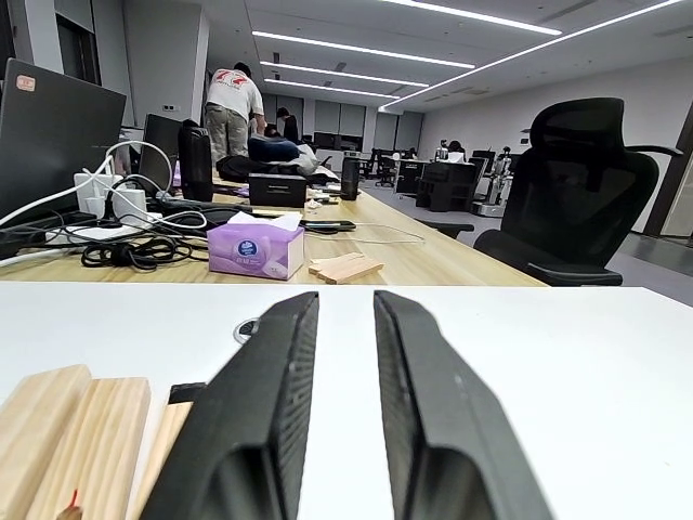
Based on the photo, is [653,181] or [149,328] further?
[653,181]

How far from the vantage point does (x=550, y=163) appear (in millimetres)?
1074

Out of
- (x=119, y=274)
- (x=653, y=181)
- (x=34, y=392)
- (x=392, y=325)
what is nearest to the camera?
(x=392, y=325)

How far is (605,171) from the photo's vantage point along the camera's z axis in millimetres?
929

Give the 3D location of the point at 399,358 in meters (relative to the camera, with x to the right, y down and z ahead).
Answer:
(0.011, 0.016, 0.067)

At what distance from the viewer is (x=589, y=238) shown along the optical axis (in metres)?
0.959

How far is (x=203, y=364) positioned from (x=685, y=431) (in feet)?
1.276

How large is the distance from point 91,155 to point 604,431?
897mm

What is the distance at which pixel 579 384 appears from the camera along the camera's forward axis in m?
0.297

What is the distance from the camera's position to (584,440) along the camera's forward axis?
0.237 meters

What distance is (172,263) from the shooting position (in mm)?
494

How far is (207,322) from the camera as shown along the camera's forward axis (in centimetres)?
33.2

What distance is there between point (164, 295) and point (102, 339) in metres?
0.096

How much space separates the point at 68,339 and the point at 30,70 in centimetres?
42.4

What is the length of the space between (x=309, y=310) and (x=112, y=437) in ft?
0.550

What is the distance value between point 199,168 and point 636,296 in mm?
1045

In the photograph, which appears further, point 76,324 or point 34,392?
point 76,324

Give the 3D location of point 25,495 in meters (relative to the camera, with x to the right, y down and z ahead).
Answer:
(-0.145, 0.098, 0.144)

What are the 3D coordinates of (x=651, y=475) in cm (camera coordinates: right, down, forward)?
(20.1, 12.9, 21.2)

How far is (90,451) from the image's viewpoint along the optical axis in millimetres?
168

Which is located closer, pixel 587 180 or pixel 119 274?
pixel 119 274

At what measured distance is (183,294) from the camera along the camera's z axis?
1.257ft

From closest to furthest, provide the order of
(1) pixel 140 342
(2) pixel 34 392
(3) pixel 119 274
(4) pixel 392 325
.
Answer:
1. (4) pixel 392 325
2. (2) pixel 34 392
3. (1) pixel 140 342
4. (3) pixel 119 274
